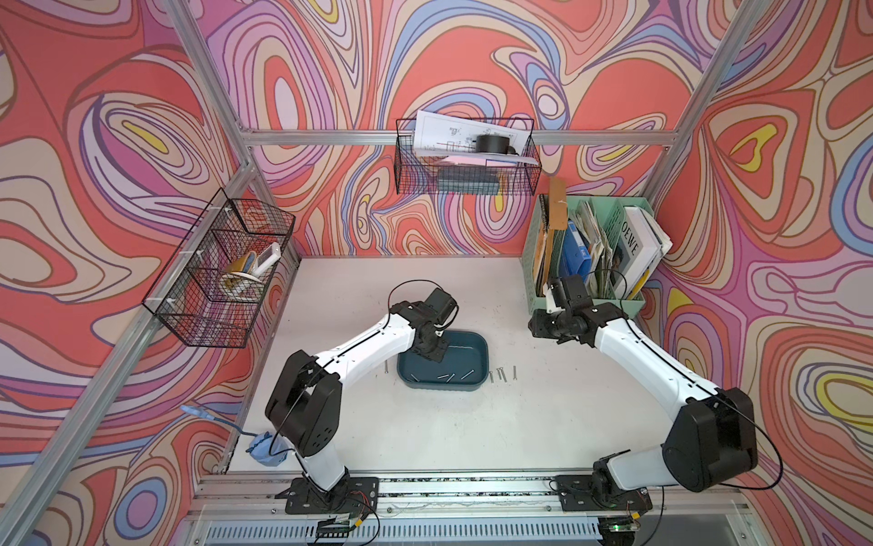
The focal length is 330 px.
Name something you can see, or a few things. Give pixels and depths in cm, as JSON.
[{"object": "aluminium base rail", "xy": [222, 505], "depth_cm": 74.4}, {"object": "white paper sheets in basket", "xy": [444, 139], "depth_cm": 88.2}, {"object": "white tube in left basket", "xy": [272, 253], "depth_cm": 75.9}, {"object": "brown cardboard folder", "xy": [558, 199], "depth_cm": 89.1}, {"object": "aluminium rear cross bar", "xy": [639, 135], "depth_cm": 93.2}, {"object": "white book in organizer", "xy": [643, 245], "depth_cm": 88.9}]
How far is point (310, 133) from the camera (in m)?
0.917
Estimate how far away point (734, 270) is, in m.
0.756
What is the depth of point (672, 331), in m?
0.962
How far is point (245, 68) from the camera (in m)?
0.797
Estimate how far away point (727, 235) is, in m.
0.768
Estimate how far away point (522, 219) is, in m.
1.152
